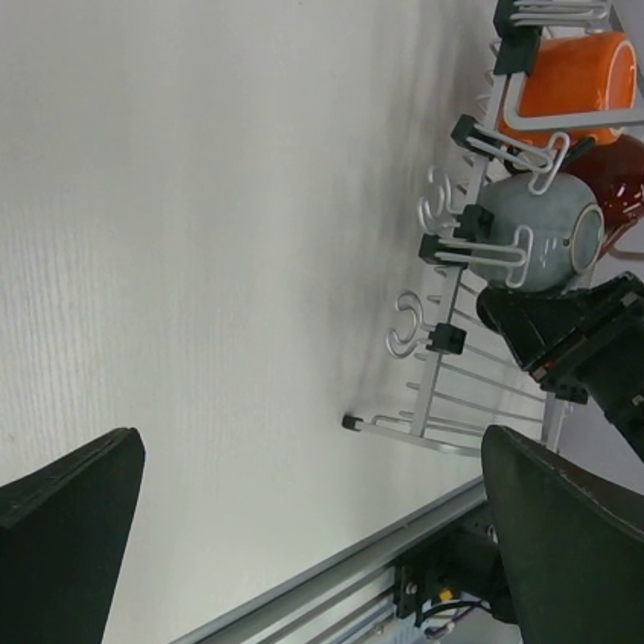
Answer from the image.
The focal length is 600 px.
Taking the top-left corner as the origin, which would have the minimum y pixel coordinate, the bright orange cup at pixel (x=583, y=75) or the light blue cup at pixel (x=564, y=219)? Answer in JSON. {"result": "the bright orange cup"}
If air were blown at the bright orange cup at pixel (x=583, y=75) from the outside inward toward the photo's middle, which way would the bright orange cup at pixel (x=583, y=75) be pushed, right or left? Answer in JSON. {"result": "left"}
